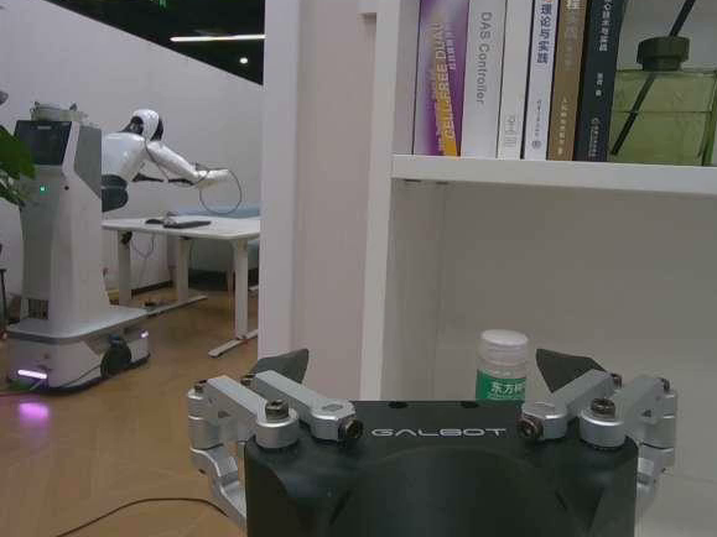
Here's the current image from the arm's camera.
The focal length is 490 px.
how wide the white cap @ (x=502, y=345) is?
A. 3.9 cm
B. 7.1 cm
A. 3.9 cm
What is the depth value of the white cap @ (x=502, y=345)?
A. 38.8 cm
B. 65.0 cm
A. 38.8 cm
